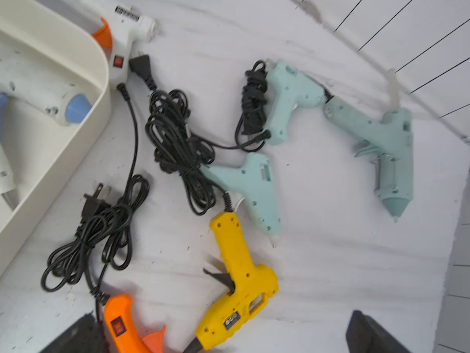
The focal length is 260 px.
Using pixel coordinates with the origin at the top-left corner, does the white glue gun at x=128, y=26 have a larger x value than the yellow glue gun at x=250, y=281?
No

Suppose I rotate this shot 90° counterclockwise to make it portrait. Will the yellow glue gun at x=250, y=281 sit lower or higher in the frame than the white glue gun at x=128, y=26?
Higher

